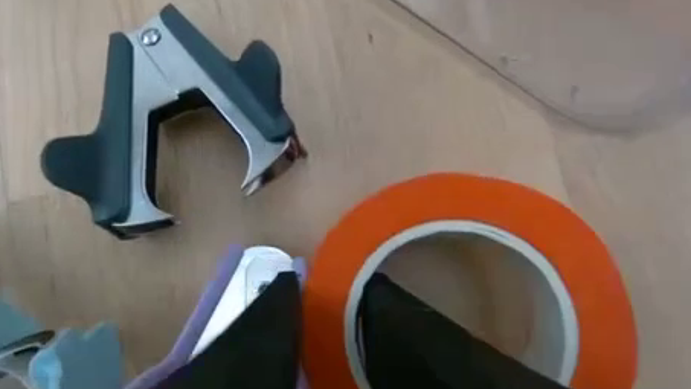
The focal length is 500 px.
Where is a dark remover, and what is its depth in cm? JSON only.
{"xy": [168, 113], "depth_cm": 11.6}
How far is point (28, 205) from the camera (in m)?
0.130
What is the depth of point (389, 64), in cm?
12.9
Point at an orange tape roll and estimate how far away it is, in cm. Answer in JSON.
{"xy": [475, 313], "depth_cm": 12.1}
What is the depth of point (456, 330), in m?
0.078
